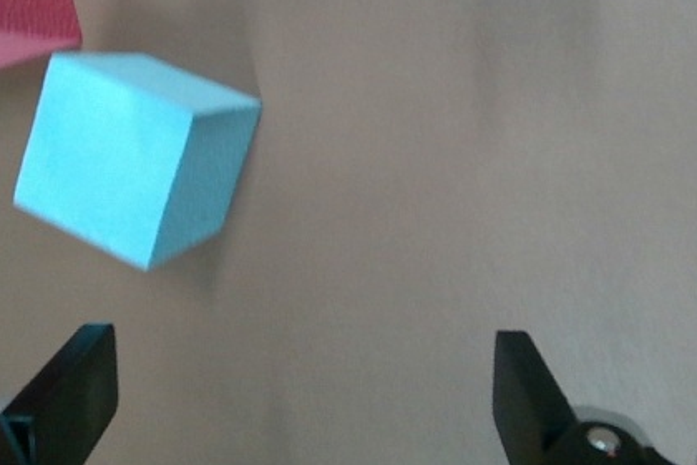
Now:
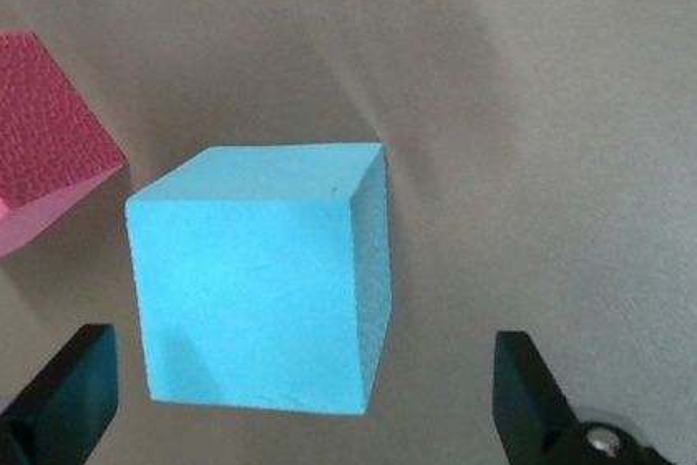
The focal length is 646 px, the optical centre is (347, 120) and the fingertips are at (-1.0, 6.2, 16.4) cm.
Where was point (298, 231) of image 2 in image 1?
[155, 121]
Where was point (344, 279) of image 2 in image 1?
[168, 168]
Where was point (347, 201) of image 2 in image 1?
[193, 114]
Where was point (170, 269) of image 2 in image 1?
[62, 112]
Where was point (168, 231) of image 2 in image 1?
[70, 84]
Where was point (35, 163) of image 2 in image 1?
[9, 7]
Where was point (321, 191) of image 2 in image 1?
[183, 103]
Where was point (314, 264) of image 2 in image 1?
[155, 150]
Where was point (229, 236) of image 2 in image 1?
[109, 105]
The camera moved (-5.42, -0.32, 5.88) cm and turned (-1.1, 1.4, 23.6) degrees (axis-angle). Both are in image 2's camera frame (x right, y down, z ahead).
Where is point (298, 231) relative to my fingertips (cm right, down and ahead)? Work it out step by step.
In image 1: (155, 121)
Lens distortion: small
With the camera's turn undone = (155, 121) rotated by (1.1, -1.4, -23.6) degrees = (152, 189)
Parallax in x = 152 − 298 = -146 px
Pixels from centre = 152 − 347 = -195 px
Depth = (focal length × move right − pixels from centre × move ahead) ÷ parallax = (646 × (-5.42) − (-195) × 5.88) ÷ (-146) = (-3501.32 − (-1146.6)) ÷ (-146) = -2354.72 ÷ (-146) = 16.1 cm
Right of the camera = (x − centre x) × depth ÷ focal length = (298 − 347) × 16.1 ÷ 646 = -1.2 cm
Down from the camera = (y − centre y) × depth ÷ focal length = (231 − 120) × 16.1 ÷ 646 = 2.8 cm
Offset = (right, down, depth) − fingertips = (-1.2, 2.8, 16.1) − (-1.0, 6.2, 16.4) = (-0.2, -3.4, -0.3) cm
Between the fingers? no
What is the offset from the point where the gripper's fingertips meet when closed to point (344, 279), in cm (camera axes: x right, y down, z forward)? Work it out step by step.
In image 1: (168, 168)
Lens distortion: small
With the camera's turn undone = (168, 168) rotated by (1.1, -1.4, -23.6) degrees = (184, 227)
Parallax in x = 184 − 344 = -160 px
Pixels from centre = 184 − 347 = -163 px
Depth = (focal length × move right − pixels from centre × move ahead) ÷ parallax = (646 × (-5.42) − (-163) × 5.88) ÷ (-160) = (-3501.32 − (-958.44)) ÷ (-160) = -2542.88 ÷ (-160) = 15.9 cm
Right of the camera = (x − centre x) × depth ÷ focal length = (344 − 347) × 15.9 ÷ 646 = -0.1 cm
Down from the camera = (y − centre y) × depth ÷ focal length = (279 − 120) × 15.9 ÷ 646 = 3.9 cm
Offset = (right, down, depth) − fingertips = (-0.1, 3.9, 15.9) − (-1.0, 6.2, 16.4) = (0.9, -2.3, -0.5) cm
Between the fingers? no
